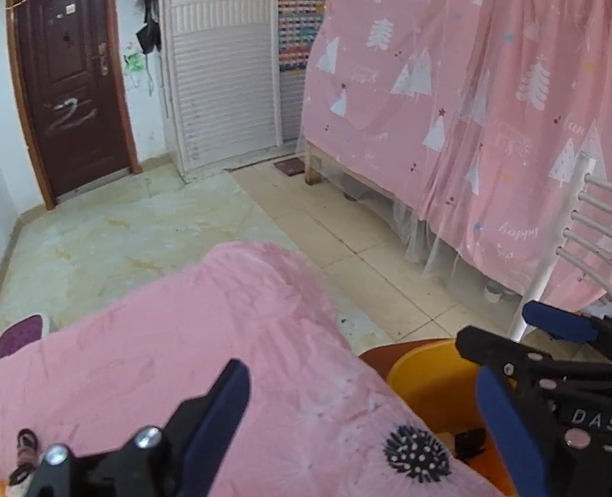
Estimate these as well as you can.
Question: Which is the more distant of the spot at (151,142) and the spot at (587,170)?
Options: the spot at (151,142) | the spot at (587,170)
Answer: the spot at (151,142)

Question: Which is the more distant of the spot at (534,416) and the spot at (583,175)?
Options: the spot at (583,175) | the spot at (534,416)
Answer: the spot at (583,175)

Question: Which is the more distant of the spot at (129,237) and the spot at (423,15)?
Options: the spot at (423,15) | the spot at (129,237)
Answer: the spot at (129,237)

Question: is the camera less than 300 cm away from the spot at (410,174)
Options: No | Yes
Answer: Yes

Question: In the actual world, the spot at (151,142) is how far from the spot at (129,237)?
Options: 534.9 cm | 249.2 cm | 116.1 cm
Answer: 116.1 cm

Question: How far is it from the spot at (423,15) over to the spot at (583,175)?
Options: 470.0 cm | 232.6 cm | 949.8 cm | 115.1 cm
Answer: 115.1 cm

